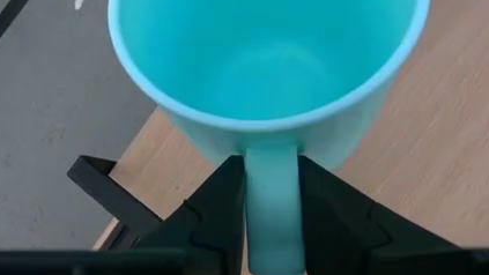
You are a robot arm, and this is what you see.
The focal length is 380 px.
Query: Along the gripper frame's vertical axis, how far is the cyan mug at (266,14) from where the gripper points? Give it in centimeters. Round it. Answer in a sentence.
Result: Move the gripper 4 centimetres up.
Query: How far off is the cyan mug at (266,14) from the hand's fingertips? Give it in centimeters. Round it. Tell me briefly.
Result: Something like 7 centimetres.
